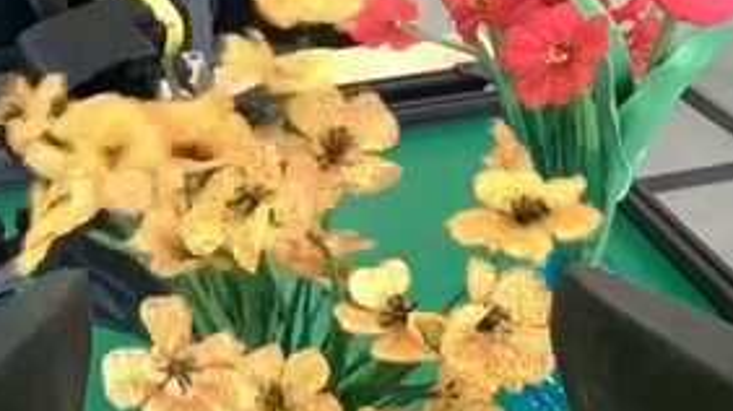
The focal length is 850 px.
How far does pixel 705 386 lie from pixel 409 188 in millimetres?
636

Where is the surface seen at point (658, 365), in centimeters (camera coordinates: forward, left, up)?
(8.9, -2.8, -1.6)

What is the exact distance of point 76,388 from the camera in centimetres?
9.6

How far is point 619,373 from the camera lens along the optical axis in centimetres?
9.6

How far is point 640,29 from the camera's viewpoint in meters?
0.319

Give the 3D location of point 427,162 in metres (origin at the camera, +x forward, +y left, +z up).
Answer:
(0.747, -0.050, 0.038)

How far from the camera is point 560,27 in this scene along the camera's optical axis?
0.975 feet

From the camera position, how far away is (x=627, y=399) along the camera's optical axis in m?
0.095

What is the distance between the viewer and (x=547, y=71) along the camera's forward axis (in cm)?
29.8

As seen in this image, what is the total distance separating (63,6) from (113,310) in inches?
5.11

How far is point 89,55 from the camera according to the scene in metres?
0.307

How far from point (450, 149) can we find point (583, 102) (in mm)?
428

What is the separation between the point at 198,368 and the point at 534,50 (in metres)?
0.168

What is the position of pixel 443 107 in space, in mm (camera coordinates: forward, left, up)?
(809, -69, 92)

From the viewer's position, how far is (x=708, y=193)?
2.284 meters

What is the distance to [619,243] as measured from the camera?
2.159 ft
